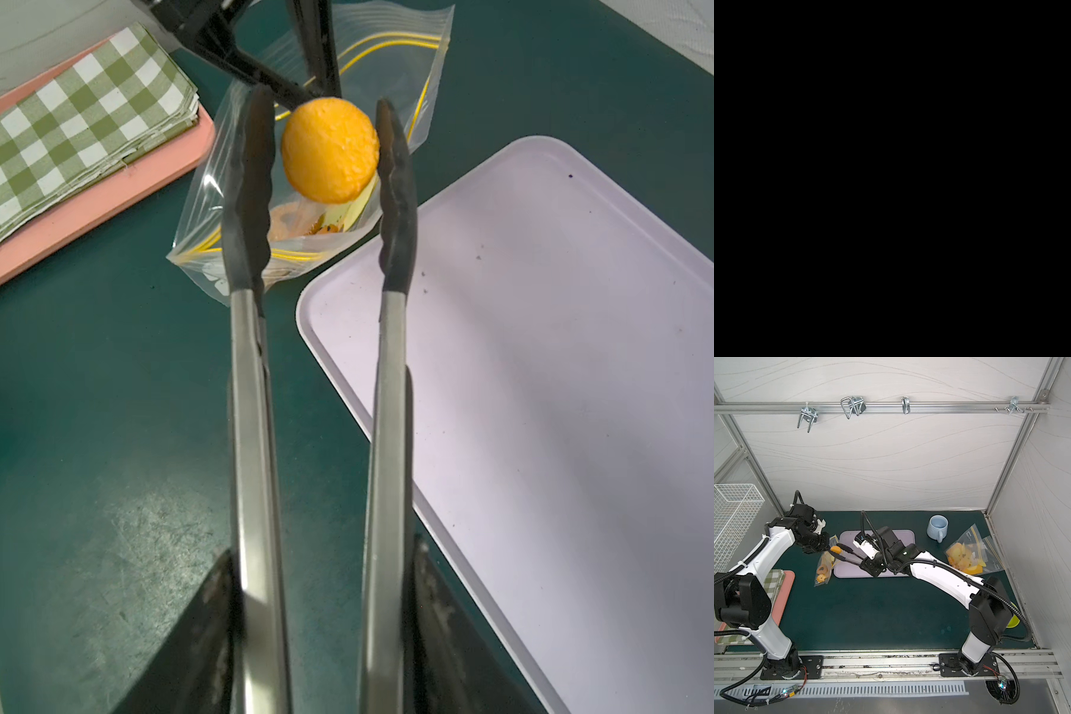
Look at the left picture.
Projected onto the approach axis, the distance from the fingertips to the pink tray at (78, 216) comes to 13.4 inches.
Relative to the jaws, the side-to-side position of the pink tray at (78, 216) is 9.4 inches to the left.
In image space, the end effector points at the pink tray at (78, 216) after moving up.
